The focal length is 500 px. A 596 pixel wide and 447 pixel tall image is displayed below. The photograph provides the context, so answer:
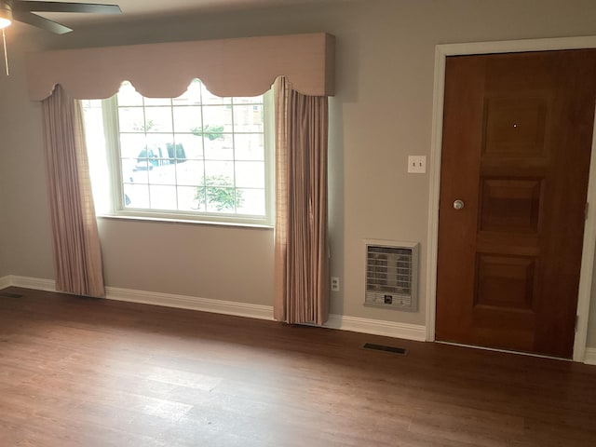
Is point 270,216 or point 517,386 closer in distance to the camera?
point 517,386

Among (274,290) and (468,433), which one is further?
(274,290)

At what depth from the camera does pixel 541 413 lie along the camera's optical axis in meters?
2.64

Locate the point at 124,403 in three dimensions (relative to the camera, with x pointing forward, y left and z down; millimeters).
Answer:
(2754, 951, 986)

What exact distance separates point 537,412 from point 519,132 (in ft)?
5.32

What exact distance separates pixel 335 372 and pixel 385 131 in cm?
162

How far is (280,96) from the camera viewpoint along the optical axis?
3.52 m

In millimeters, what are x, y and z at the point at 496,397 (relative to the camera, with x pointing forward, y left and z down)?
(2795, -1105, 965)

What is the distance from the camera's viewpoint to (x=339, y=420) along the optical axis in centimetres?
258

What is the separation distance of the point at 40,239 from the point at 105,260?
2.43ft

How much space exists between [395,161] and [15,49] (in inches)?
135

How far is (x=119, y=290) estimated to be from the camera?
444 centimetres

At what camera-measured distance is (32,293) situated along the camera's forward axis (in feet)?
15.2

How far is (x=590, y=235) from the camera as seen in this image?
3045 mm

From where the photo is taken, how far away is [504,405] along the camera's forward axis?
271 cm

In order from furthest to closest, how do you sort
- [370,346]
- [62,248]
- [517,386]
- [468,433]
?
1. [62,248]
2. [370,346]
3. [517,386]
4. [468,433]

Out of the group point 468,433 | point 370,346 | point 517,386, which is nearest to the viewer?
point 468,433

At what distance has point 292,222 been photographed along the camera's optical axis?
3.62 m

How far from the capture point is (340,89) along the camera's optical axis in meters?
3.47

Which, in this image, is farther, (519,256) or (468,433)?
(519,256)

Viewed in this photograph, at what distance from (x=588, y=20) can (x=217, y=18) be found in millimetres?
2414

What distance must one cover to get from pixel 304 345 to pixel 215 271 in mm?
1023

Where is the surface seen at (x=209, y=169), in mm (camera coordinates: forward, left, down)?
(4070, 712, -441)
